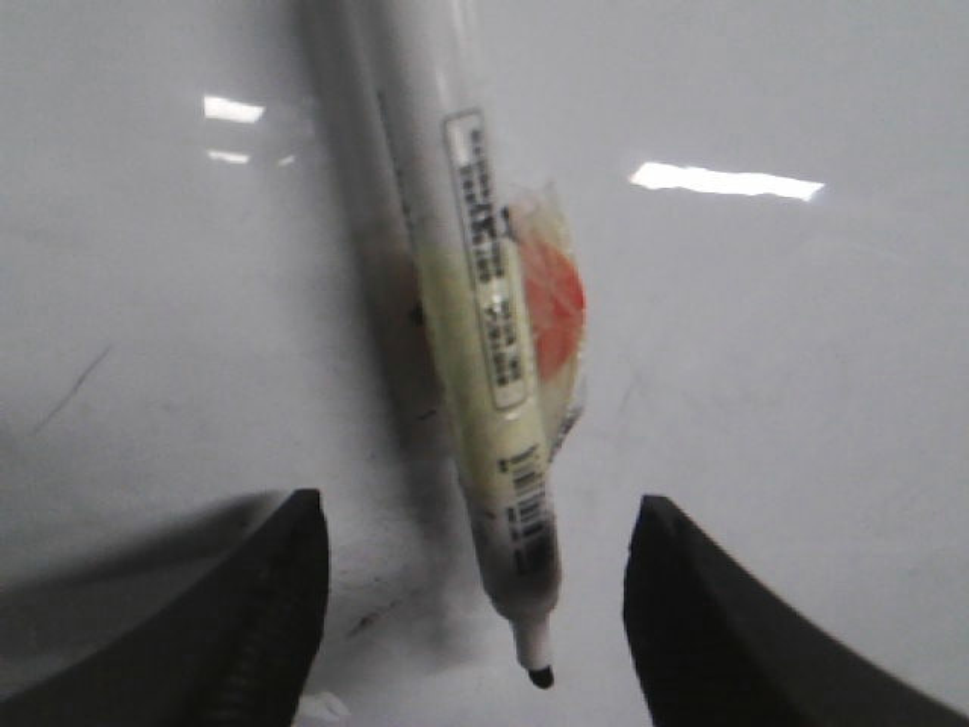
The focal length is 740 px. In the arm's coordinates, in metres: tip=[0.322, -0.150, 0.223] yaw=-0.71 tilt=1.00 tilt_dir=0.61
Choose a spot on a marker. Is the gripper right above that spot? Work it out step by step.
Marker: at (485, 380)
Going straight down, the gripper lands at: (474, 551)
Error right in the image ≈ -0.009 m
Error up in the image ≈ 0.017 m
Image right, in the arm's axes = (cos(yaw), sin(yaw)) = (cos(-0.71), sin(-0.71)) = (0.758, -0.652)
Image up, in the arm's axes = (-sin(yaw), cos(yaw)) = (0.652, 0.758)
Move = error right · image right + error up · image up = -0.009 · (0.758, -0.652) + 0.017 · (0.652, 0.758) = (0.004, 0.019) m
New position = tip + move = (0.322, -0.150) + (0.004, 0.019) = (0.326, -0.131) m
Length of the move = √(0.004² + 0.019²) = 0.019 m
Lined up (within 0.02 m)? 0.019 < 0.02, so yes
